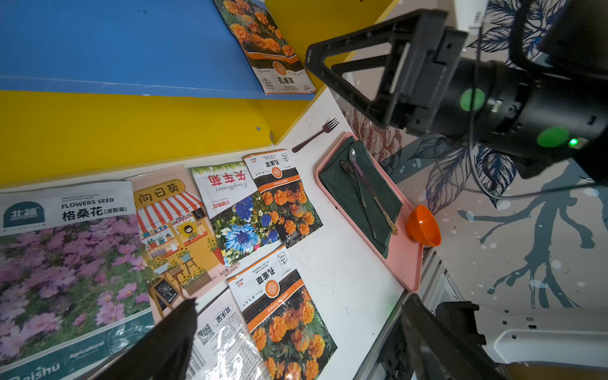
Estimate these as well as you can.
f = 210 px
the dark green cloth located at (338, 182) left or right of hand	right
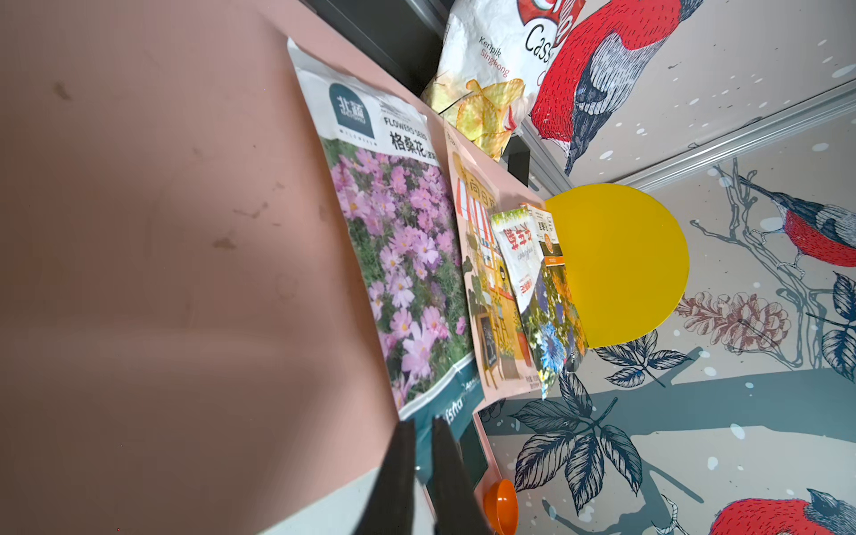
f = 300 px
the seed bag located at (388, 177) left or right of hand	left
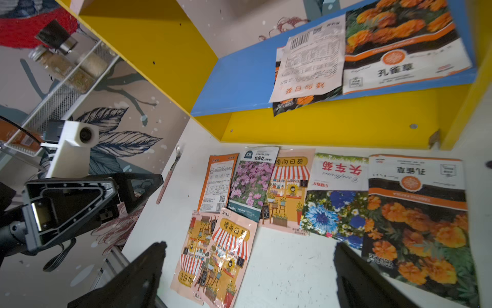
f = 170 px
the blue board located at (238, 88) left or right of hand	left
